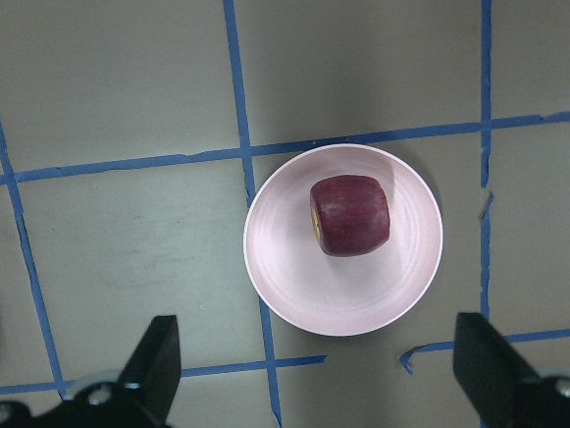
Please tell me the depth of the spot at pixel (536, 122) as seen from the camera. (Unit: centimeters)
46.1 cm
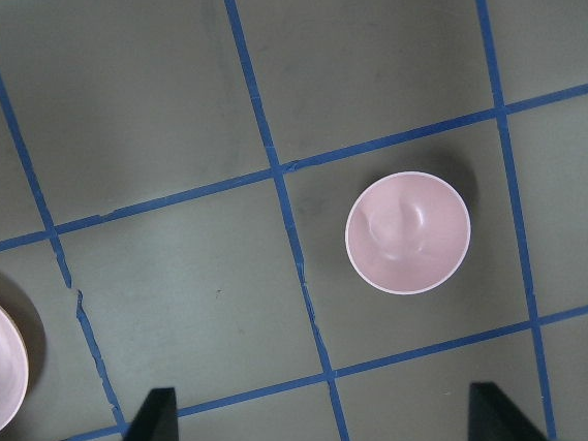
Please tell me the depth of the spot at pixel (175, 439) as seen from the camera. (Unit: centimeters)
14.3 cm
